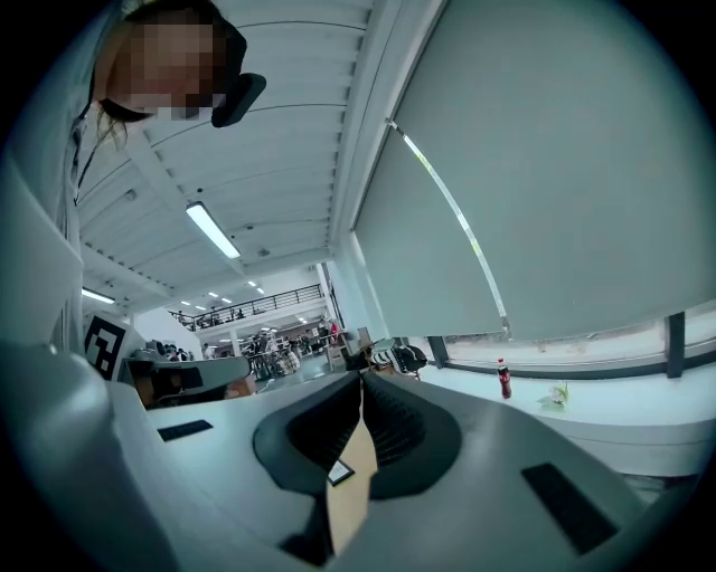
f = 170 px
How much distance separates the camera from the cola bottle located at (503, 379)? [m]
roughly 0.70 meters
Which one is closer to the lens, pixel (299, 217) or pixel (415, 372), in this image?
pixel (415, 372)
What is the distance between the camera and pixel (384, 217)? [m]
roughly 1.86 meters
